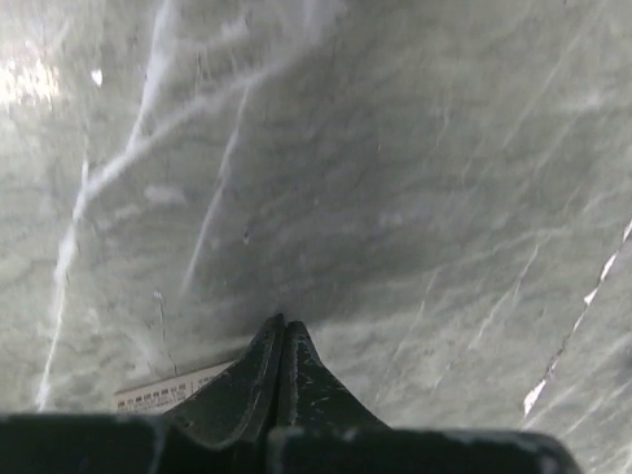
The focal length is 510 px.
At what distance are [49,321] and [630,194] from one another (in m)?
0.17

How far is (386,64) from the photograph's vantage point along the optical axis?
0.12 metres

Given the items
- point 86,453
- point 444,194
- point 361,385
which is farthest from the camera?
point 361,385

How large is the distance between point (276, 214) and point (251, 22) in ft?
0.15

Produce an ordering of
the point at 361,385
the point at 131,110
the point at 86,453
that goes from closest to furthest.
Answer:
the point at 86,453 → the point at 131,110 → the point at 361,385

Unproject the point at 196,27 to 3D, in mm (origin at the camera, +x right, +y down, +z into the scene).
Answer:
(-24, -41, 102)

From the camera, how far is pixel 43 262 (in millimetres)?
122

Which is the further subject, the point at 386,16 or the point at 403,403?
the point at 403,403

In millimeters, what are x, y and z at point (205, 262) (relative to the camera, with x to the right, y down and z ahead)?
(-29, 7, 133)

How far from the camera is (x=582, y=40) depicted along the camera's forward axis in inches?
4.88

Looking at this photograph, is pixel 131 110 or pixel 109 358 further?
pixel 109 358

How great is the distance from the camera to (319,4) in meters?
0.10

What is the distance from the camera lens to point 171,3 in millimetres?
98

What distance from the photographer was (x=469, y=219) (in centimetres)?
14.7

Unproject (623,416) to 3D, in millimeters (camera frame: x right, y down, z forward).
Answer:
(150, 88, 242)

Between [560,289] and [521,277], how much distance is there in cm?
1.9

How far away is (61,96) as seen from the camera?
0.337 feet

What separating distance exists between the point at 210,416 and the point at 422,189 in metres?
0.09

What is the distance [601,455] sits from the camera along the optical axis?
0.26m

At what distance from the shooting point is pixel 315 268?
0.14 metres

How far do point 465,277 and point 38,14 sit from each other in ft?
0.43

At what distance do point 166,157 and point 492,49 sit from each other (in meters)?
0.08

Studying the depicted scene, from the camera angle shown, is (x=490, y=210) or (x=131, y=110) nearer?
(x=131, y=110)
